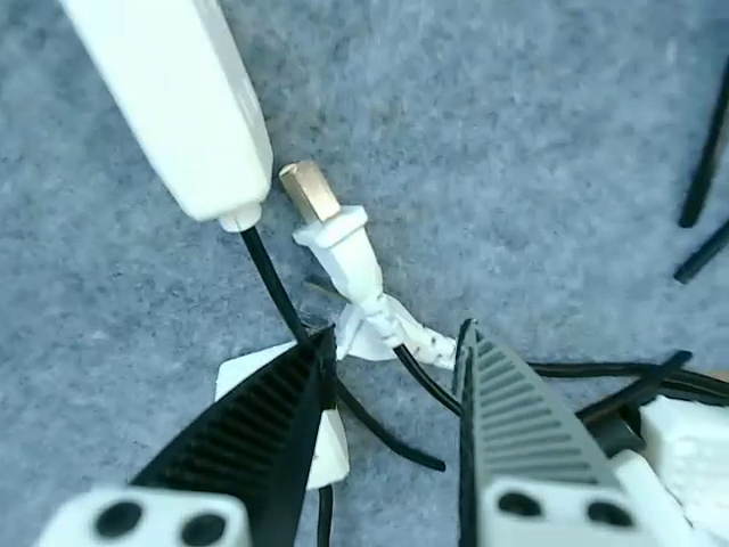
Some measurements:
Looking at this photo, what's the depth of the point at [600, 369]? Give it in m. The point at [600, 369] sits about 0.177 m away.
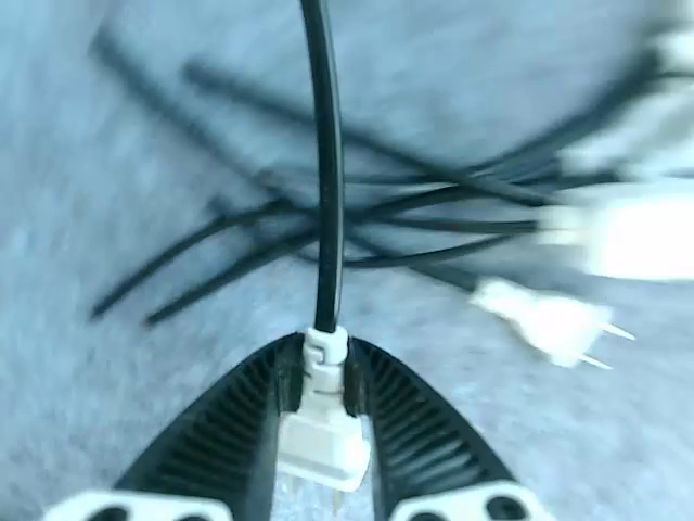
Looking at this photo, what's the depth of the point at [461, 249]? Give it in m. The point at [461, 249] sits about 0.152 m away.
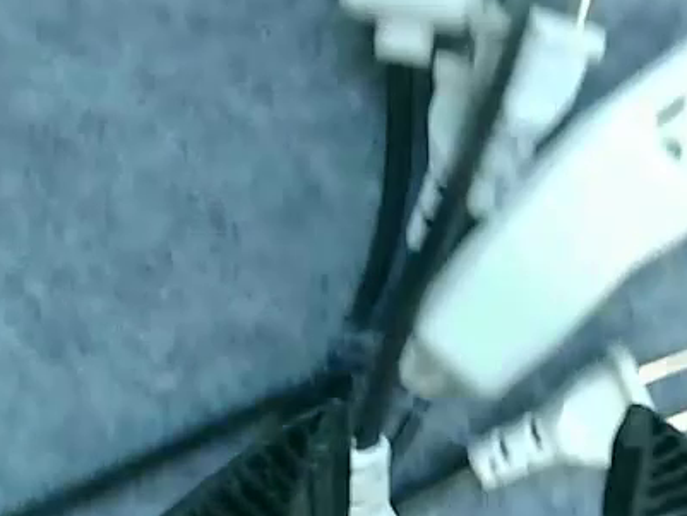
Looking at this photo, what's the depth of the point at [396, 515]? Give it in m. The point at [396, 515] sits about 0.163 m away.
